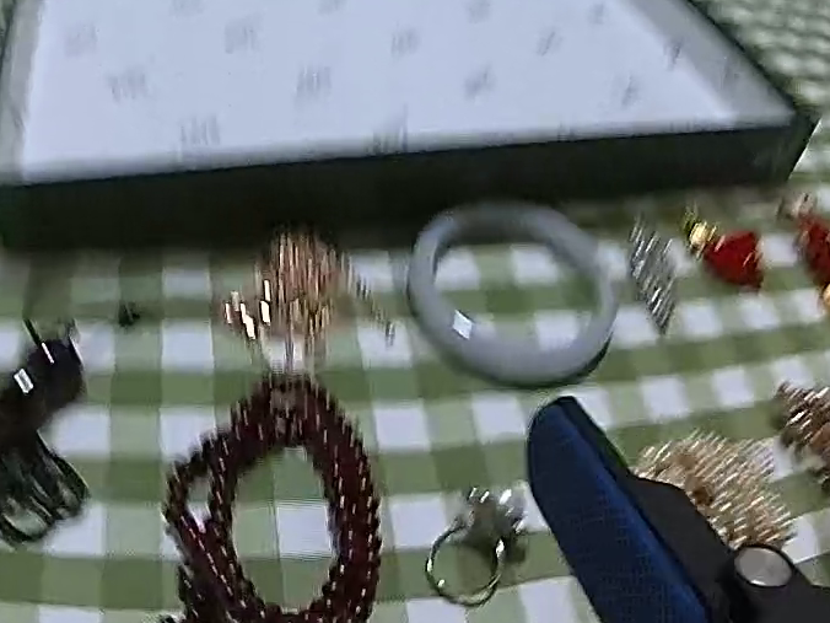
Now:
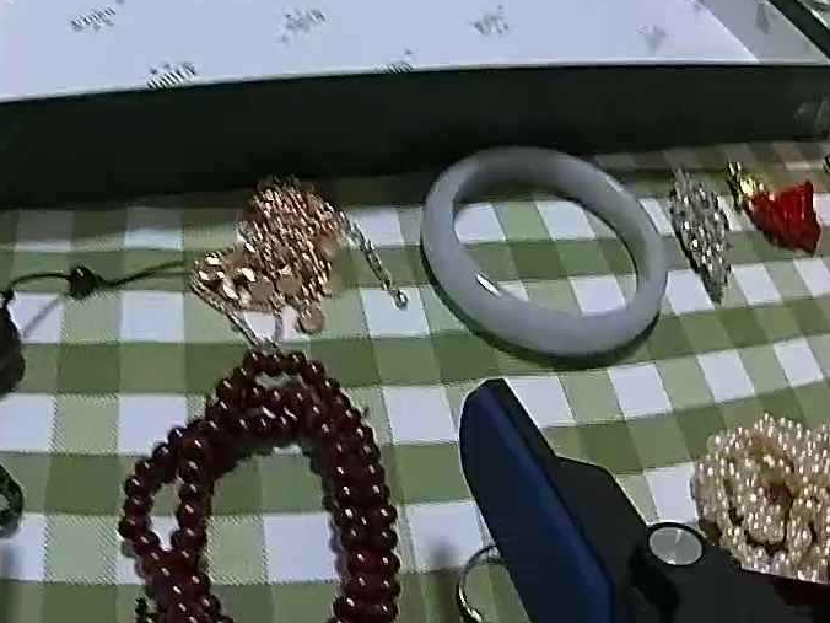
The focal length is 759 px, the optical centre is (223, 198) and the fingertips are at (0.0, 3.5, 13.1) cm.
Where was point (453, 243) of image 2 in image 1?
[434, 285]
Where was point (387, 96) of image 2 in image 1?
[384, 161]
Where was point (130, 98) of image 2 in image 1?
[168, 160]
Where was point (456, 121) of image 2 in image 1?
[443, 175]
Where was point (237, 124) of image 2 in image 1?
[255, 181]
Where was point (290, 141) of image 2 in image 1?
[299, 195]
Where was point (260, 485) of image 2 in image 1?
[273, 480]
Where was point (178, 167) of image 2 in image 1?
[206, 218]
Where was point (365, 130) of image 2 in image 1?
[363, 186]
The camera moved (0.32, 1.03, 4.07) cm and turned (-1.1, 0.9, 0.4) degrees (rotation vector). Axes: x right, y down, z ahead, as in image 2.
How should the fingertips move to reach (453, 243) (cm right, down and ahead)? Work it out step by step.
In image 1: (434, 285)
Lens distortion: small
Without the rotation = (434, 285) rotated by (1.1, -0.9, -0.4) degrees = (421, 269)
Parallax in x = 421 - 453 = -32 px
Pixels from centre = 421 - 223 = 198 px
Depth = (focal length * move right - pixels from centre * move ahead) / parallax = (759 * 0.32 - 198 * 4.07) / (-32) = (242.88 - 805.86) / (-32) = -562.98 / (-32) = 17.6 cm
Right of the camera ≈ 5.5 cm
Down from the camera ≈ 1.1 cm
From the fingertips = (right, down, depth) - fingertips = (5.5, 1.1, 17.6) - (0.0, 3.5, 13.1) = (5.5, -2.4, 4.5) cm
If I closed now, would that point be between the fingertips? no
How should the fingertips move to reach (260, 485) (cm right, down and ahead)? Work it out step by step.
In image 1: (273, 480)
Lens distortion: too large to triangulate
Depth ≈ 14.5 cm
Right of the camera ≈ 0.7 cm
Down from the camera ≈ 5.8 cm
From the fingertips = (right, down, depth) - fingertips = (0.7, 5.8, 14.5) - (0.0, 3.5, 13.1) = (0.7, 2.3, 1.4) cm
If I closed now, would that point be between the fingertips? no
